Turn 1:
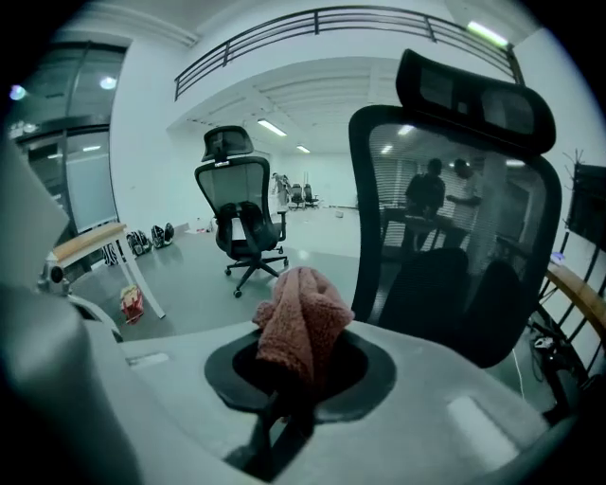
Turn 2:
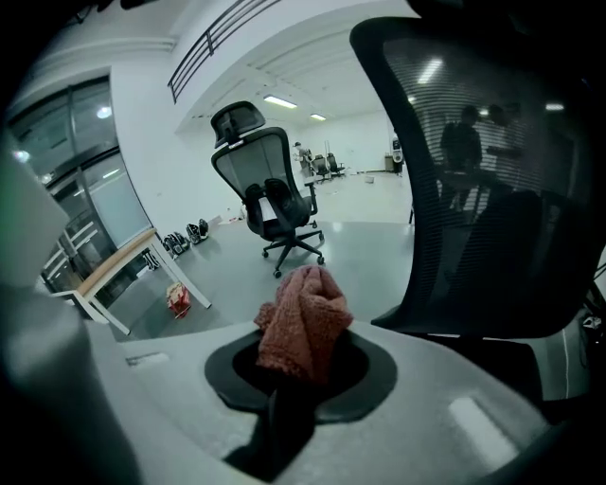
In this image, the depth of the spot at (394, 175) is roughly 449 cm.
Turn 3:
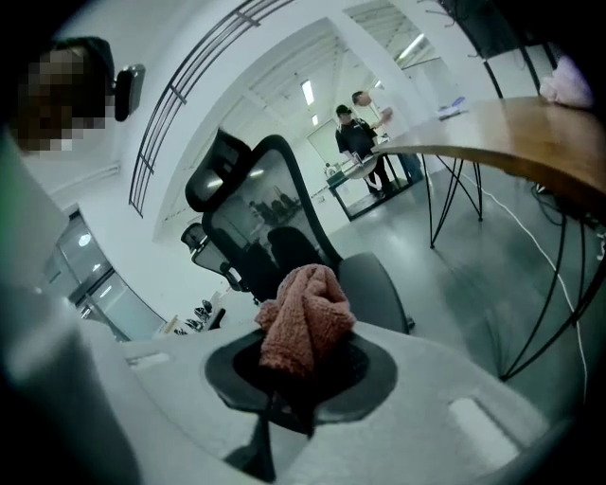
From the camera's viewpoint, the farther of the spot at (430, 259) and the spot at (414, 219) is the spot at (414, 219).
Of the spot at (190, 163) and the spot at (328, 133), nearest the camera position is the spot at (190, 163).
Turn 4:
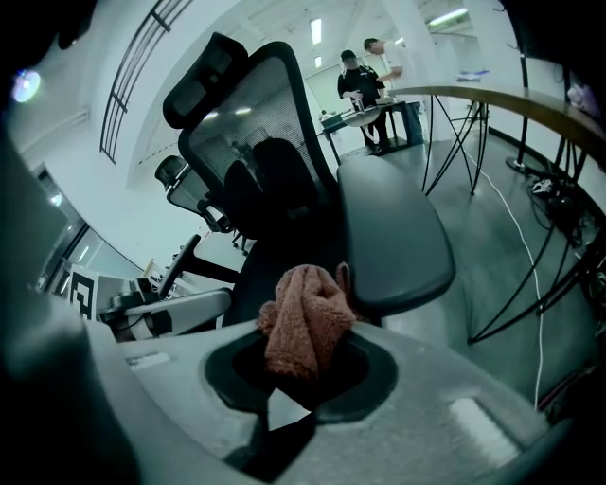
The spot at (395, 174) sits 14 cm from the camera.
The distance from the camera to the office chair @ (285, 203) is 47 cm.
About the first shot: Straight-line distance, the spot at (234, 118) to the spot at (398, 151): 410 cm.
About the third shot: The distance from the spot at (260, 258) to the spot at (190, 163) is 321 cm.
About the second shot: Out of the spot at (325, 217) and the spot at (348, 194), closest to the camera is the spot at (325, 217).
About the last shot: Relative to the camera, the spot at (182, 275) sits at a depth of 249 cm.
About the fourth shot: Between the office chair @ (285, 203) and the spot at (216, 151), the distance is 30 cm.
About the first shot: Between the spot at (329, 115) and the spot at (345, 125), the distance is 67 cm.
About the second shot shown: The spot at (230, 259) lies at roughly 160 cm from the camera.
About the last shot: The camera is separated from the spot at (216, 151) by 38 cm.
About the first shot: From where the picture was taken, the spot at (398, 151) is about 17 cm away.
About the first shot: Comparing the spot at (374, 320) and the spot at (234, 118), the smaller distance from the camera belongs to the spot at (374, 320).
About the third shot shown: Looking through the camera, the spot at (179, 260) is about 308 cm away.
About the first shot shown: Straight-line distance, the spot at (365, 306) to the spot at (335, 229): 323 cm.
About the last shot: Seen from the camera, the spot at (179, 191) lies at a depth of 96 cm.
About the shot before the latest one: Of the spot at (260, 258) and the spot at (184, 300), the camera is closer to the spot at (260, 258).
